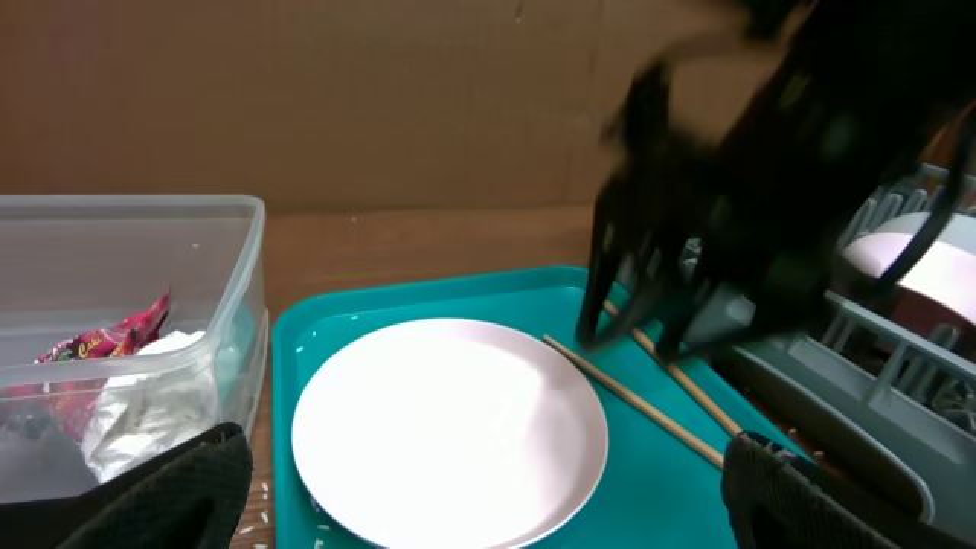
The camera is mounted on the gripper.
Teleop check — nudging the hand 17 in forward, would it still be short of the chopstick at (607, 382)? no
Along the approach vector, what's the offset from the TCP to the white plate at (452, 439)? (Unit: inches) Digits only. 6.2
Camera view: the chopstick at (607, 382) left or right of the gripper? right
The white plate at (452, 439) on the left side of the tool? yes
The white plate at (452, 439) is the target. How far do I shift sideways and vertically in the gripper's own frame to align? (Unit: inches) left 0.9; down 6.0
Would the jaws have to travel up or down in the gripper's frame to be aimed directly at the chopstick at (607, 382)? down
